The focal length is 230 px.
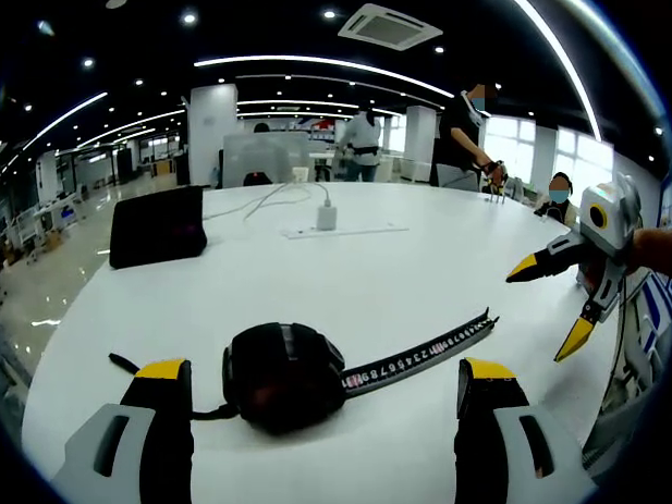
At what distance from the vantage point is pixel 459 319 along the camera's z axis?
0.278 m

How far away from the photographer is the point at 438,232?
0.580 meters

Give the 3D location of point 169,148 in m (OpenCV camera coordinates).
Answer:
(-3.890, -2.462, 3.961)

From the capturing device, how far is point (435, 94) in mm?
4271

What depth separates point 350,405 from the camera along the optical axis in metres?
0.175

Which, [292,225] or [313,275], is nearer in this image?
[313,275]

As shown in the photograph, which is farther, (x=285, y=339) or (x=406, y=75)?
(x=406, y=75)

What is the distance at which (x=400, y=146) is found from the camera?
5560mm

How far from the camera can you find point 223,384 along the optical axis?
4.99 inches

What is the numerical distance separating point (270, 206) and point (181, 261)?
0.378 meters

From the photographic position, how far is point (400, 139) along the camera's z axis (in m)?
5.494

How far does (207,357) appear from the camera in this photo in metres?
0.206

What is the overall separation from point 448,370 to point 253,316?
0.242 m

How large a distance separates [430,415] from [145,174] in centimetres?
621.6

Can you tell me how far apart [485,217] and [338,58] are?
3820 mm

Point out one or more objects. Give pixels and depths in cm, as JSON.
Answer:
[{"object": "tape measure", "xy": [282, 376], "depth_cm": 11.9}]

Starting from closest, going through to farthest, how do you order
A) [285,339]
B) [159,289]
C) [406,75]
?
[285,339] → [159,289] → [406,75]

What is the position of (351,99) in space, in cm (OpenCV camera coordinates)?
(41.8, -401.2, 510.2)
